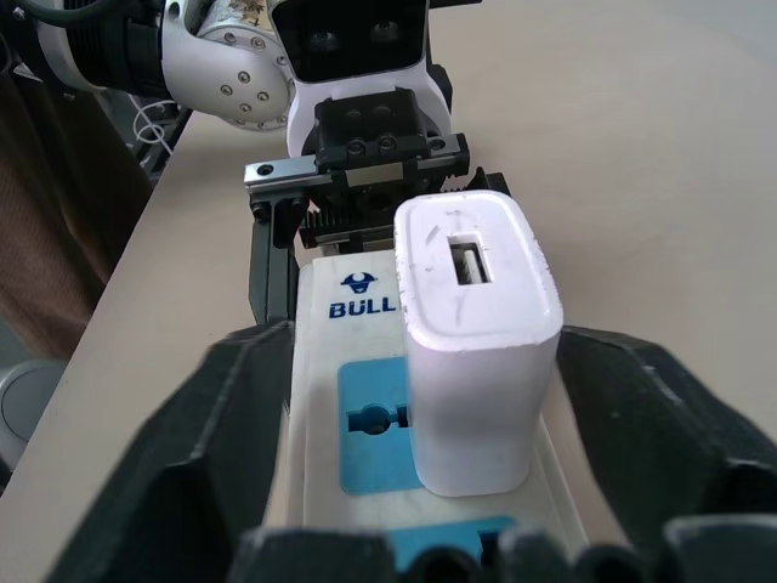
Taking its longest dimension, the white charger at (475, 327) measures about 0.061 meters.
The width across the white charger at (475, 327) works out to 0.024 meters.
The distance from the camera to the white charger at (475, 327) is 0.076 meters.
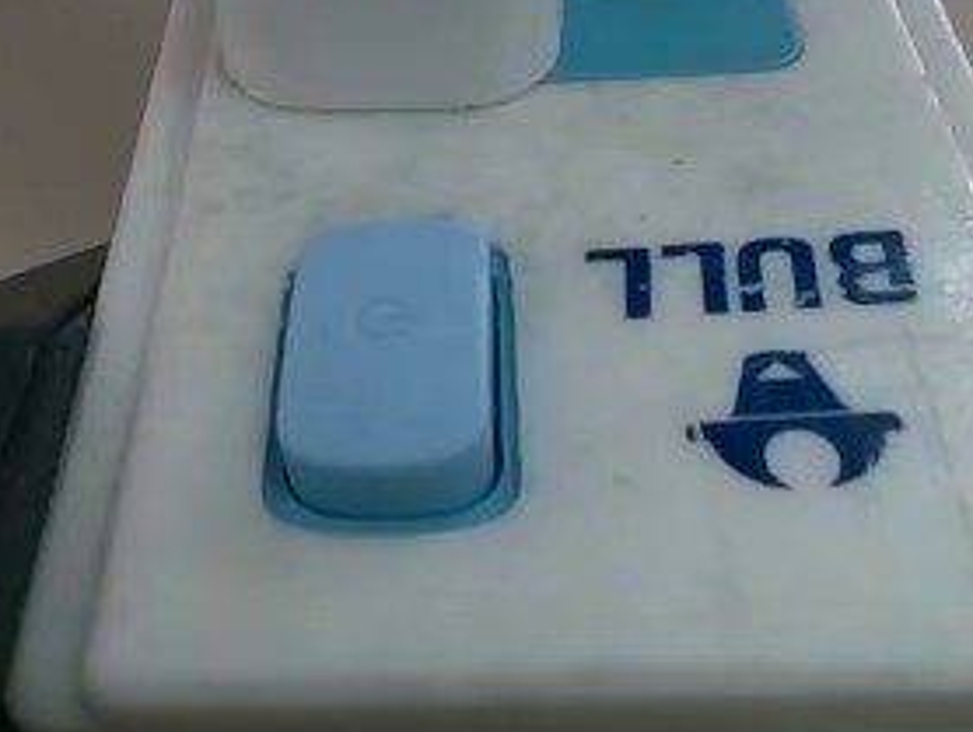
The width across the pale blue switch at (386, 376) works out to 0.012 meters.
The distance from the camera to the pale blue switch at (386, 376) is 0.070 meters.
